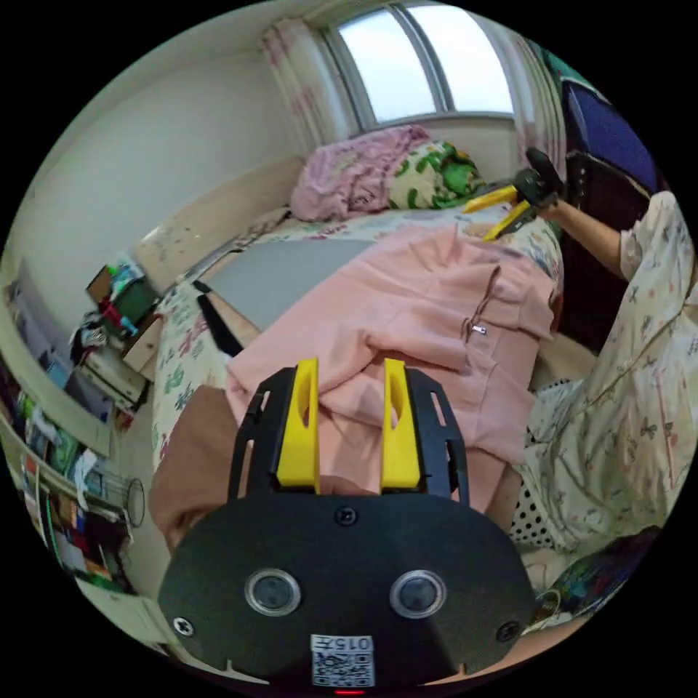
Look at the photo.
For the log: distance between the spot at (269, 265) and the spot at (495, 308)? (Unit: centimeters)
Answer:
115.9 cm
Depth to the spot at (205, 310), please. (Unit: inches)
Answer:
37.3 in
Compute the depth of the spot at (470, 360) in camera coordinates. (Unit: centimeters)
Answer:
35.7 cm
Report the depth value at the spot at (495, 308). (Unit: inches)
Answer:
16.5 in
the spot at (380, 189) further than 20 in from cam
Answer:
yes
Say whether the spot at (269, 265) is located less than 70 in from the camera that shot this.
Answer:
yes
